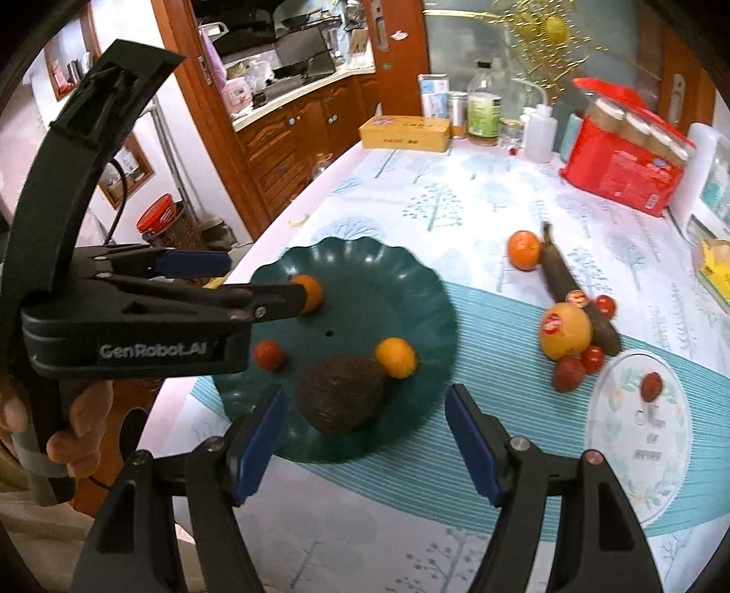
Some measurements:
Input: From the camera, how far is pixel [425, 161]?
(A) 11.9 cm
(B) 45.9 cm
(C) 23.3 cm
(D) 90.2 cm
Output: B
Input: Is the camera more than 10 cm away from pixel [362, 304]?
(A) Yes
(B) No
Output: A
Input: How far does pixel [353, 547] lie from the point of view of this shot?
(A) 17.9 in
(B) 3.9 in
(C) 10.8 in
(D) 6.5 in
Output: D
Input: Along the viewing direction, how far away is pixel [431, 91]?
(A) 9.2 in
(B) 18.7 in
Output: B
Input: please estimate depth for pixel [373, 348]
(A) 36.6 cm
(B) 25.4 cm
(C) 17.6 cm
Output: B
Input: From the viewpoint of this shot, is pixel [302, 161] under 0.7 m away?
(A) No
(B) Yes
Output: A
